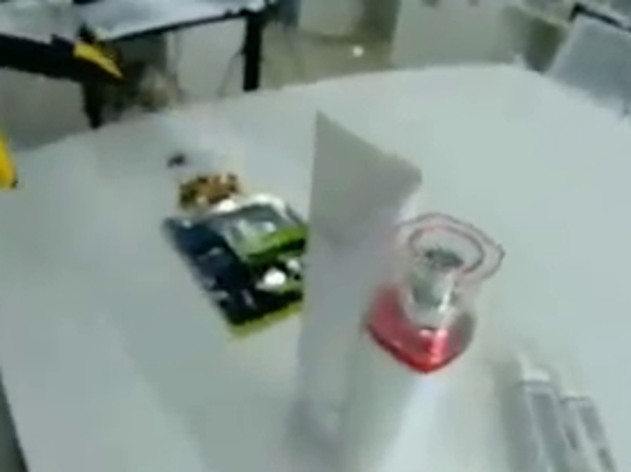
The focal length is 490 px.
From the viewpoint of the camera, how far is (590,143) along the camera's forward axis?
2.422 feet

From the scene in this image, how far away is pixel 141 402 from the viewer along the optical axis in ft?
0.96

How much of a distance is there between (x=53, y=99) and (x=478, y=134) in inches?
67.44

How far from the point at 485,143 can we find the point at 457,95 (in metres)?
0.20

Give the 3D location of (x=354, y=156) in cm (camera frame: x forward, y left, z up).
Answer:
(19.3, -1.5, 3.2)

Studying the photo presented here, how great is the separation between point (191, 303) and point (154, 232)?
4.04 inches

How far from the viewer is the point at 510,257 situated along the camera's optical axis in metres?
0.45

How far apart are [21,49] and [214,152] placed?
0.30 m

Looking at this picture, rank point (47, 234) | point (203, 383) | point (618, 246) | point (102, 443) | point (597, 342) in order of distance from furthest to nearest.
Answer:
point (618, 246) → point (47, 234) → point (597, 342) → point (203, 383) → point (102, 443)

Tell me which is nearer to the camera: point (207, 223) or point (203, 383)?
point (203, 383)

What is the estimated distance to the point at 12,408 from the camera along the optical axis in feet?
0.89

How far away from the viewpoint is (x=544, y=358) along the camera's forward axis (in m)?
0.35

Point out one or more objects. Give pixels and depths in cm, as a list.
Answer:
- white tube (347, 292): 21.8 cm
- red-banded bottle (411, 340): 18.4 cm
- vials (561, 434): 26.0 cm
- sachet (242, 257): 41.1 cm

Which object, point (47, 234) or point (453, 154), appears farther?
point (453, 154)

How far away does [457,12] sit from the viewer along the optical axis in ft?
8.45

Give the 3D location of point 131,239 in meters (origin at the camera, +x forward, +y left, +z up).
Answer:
(0.425, 0.169, -0.001)

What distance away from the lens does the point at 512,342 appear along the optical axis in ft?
1.18

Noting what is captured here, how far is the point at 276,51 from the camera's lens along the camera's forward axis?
3373mm
